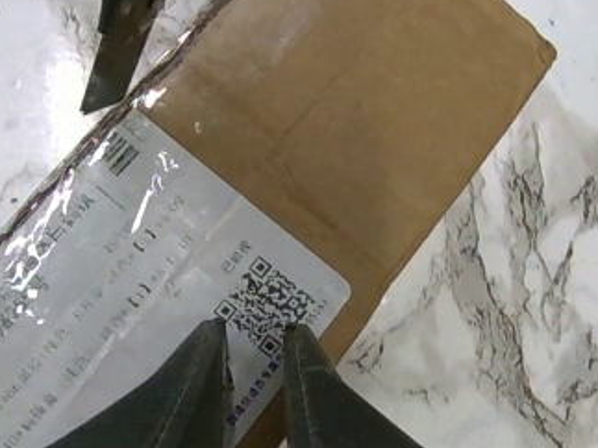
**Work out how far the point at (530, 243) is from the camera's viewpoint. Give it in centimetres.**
24.9 cm

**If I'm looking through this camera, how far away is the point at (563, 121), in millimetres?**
262 mm

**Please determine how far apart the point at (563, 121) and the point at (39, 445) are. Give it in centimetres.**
20.7 cm

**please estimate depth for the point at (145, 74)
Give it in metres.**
0.161 m

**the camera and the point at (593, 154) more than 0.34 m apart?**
nope

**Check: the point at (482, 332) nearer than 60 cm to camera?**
yep

